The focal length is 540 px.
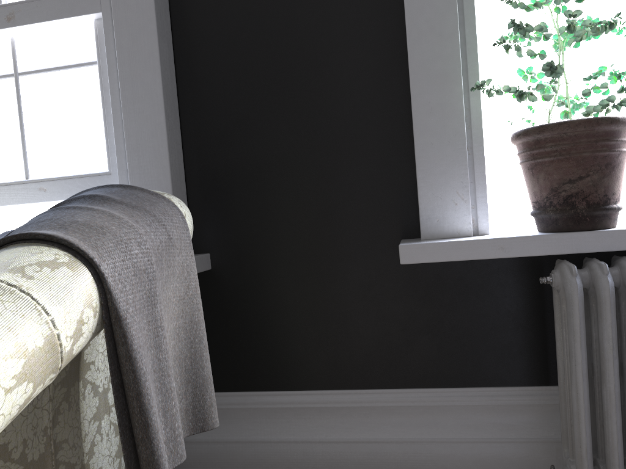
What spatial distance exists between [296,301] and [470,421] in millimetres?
809

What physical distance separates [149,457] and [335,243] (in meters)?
1.34

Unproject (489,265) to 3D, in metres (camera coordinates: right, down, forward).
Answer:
(0.66, 0.08, 2.03)

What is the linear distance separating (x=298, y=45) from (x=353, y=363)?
127 centimetres

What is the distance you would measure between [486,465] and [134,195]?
5.41ft

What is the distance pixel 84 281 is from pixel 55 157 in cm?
171

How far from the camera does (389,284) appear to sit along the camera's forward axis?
211cm

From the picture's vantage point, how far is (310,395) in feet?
7.19

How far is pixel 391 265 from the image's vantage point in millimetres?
2102

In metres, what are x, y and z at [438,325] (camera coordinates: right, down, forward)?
(0.48, 0.31, 2.08)

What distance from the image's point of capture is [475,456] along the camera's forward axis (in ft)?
6.72

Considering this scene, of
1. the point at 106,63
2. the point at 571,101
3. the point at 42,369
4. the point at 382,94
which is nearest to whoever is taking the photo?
the point at 42,369

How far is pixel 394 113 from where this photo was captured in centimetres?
206

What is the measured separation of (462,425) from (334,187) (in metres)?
1.04

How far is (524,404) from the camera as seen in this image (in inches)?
79.5

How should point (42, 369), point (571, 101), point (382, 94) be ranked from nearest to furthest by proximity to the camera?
point (42, 369) < point (571, 101) < point (382, 94)

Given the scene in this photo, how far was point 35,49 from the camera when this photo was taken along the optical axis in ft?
7.52

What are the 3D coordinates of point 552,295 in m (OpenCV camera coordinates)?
(0.88, 0.18, 2.00)

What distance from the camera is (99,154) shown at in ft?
7.45

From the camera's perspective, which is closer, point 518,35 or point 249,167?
point 518,35

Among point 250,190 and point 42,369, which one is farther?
point 250,190

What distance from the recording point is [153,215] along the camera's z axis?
43.3 inches

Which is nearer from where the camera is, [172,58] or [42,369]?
[42,369]
